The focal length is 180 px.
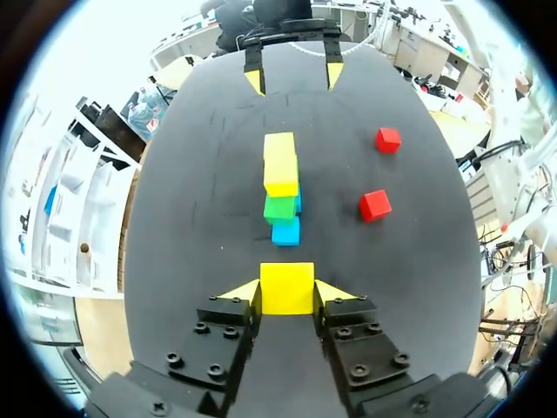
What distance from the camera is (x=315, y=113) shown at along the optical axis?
303 mm

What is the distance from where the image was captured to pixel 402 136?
27.1cm

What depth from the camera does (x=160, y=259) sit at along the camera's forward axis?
9.70 inches

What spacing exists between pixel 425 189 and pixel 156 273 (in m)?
0.467

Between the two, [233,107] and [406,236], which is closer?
[406,236]

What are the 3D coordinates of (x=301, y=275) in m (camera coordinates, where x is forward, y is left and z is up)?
(0.105, -0.009, -0.037)

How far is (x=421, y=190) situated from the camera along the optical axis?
0.236m

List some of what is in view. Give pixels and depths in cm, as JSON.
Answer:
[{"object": "yellow cube", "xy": [286, 288], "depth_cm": 10.0}]

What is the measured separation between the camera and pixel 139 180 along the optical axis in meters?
0.309

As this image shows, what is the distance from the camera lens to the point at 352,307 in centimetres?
6.9

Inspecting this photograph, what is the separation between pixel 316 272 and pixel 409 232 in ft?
0.480

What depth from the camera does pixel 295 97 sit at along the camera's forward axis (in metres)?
0.324

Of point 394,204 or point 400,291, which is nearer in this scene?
point 400,291

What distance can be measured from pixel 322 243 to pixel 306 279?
0.132 m

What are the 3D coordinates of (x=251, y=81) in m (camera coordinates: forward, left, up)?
(0.192, 0.046, 0.172)

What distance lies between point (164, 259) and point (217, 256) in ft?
0.339

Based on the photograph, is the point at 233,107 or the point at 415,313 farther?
the point at 233,107

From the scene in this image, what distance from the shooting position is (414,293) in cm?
19.2
